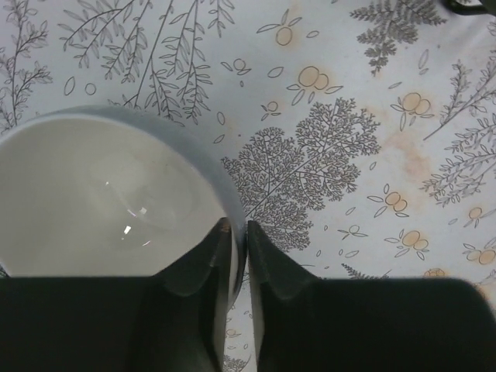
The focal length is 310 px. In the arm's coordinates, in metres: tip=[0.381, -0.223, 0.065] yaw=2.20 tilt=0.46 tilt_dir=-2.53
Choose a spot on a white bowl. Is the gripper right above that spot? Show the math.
White bowl: at (111, 191)
Spot straight below the gripper: (239, 225)
Offset right in the picture ≈ -0.064 m
Offset up in the picture ≈ 0.014 m
Picture right, in the arm's axes = (cos(yaw), sin(yaw)) = (cos(2.20), sin(2.20)) = (-0.589, 0.808)
Picture up, in the arm's axes = (-sin(yaw), cos(yaw)) = (-0.808, -0.589)
Move = offset right · picture right + offset up · picture up = -0.064 · (-0.589, 0.808) + 0.014 · (-0.808, -0.589) = (0.026, -0.060) m
Target = tip + move = (0.381, -0.223) + (0.026, -0.060) = (0.407, -0.283) m
Length of the move = √(0.026² + (-0.060)²) = 0.065 m
Lined up (within 0.02 m)? 0.065 ≥ 0.02, so no
